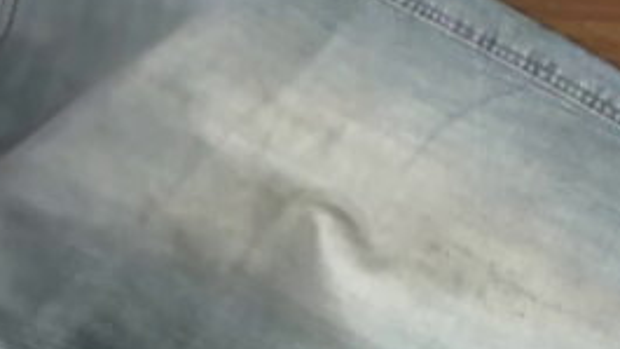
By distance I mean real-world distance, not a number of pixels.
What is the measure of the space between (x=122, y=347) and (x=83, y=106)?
11.7 cm

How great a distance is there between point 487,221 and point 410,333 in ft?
0.194

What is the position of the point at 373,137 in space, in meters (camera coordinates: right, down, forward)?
(0.029, -0.017, 0.339)

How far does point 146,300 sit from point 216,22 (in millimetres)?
134

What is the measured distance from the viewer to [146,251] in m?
0.372

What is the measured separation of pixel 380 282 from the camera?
332 mm

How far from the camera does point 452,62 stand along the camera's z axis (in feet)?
1.077

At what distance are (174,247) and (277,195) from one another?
5.5cm

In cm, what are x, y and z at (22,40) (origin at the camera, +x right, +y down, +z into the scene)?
(-14.0, -6.6, 40.5)

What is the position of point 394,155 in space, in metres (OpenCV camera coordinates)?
(0.038, -0.008, 0.335)

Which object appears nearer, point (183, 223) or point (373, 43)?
point (373, 43)

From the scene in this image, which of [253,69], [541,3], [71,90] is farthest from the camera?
[71,90]

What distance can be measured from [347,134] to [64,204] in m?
0.144

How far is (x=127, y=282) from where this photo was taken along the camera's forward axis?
1.223 feet

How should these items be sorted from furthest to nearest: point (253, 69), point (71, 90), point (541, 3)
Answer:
point (71, 90) > point (253, 69) > point (541, 3)

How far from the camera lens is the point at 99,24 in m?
0.391

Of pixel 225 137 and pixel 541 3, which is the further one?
pixel 225 137

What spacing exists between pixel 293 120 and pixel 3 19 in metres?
0.164

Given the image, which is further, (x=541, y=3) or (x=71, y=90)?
(x=71, y=90)

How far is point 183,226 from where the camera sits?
1.204ft

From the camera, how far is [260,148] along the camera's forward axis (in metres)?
0.357

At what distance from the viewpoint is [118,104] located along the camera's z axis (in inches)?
15.09

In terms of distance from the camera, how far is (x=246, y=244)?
13.98 inches
